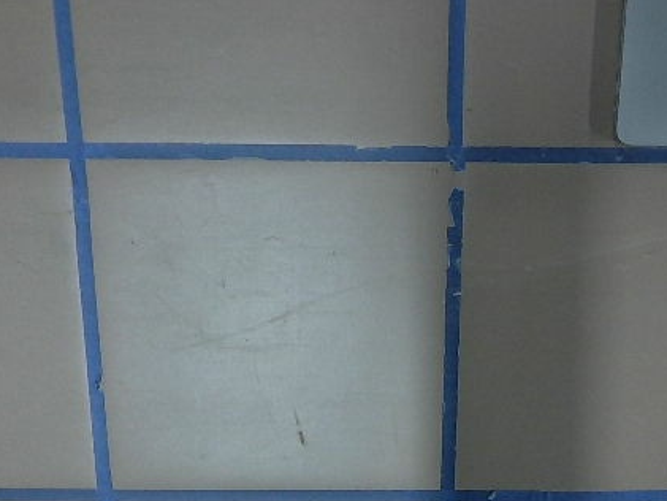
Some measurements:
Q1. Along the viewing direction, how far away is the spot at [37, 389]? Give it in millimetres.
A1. 511

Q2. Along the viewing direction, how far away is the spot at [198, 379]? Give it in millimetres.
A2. 501

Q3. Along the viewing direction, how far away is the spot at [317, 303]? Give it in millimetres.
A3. 484

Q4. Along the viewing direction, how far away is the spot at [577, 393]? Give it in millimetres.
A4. 483

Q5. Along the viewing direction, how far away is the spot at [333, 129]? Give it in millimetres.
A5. 462

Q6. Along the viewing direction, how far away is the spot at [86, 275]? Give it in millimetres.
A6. 493

